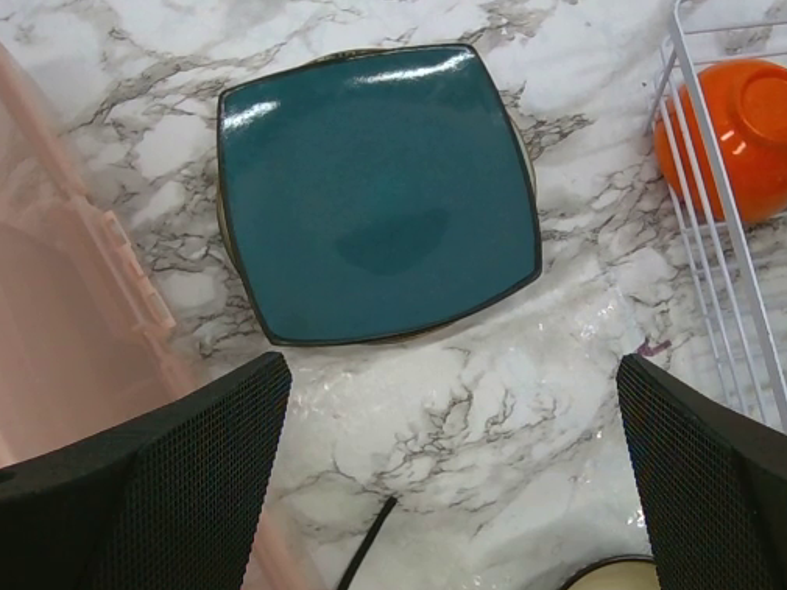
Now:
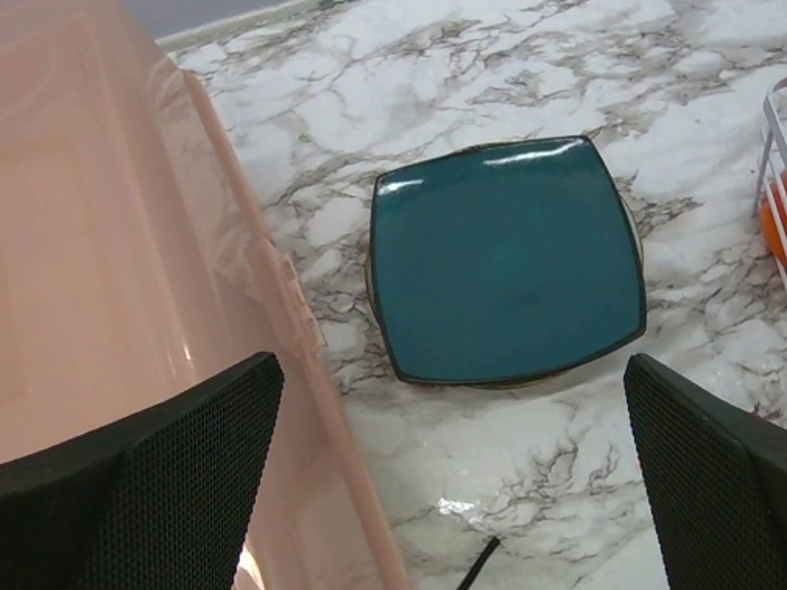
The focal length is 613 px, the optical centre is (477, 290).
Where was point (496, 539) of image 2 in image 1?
[393, 498]
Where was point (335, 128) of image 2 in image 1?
[157, 21]
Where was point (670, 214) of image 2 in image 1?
[561, 133]
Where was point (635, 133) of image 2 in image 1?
[521, 36]
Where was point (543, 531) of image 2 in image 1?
[441, 484]
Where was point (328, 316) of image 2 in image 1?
[176, 265]
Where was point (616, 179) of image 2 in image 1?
[503, 94]
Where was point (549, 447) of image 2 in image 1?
[442, 397]
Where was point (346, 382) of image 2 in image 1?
[208, 342]
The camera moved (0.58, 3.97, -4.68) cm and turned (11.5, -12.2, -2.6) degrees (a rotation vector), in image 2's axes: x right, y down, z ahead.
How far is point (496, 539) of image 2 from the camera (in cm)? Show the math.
In image 1: (393, 498)
Lens distortion: small
Corrected for the turn = (393, 498) rotated by (-11.5, 12.2, 2.6) degrees = (510, 644)
Parallax in y = 644 - 539 = 105 px
Pixels from centre = 644 - 290 = 354 px
Depth = (focal length * move down - pixels from centre * move ahead) / parallax = (613 * 3.97 - 354 * (-4.68)) / 105 = (2433.61 - (-1656.72)) / 105 = 4090.33 / 105 = 39.0 cm
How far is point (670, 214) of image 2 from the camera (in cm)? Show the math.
In image 1: (561, 133)
Lens distortion: small
Corrected for the turn = (561, 133) rotated by (-11.5, 12.2, 2.6) degrees = (700, 262)
Parallax in y = 262 - 214 = 48 px
Pixels from centre = 262 - 290 = -28 px
Depth = (focal length * move down - pixels from centre * move ahead) / parallax = (613 * 3.97 - (-28) * (-4.68)) / 48 = (2433.61 - 131.04) / 48 = 2302.57 / 48 = 48.0 cm
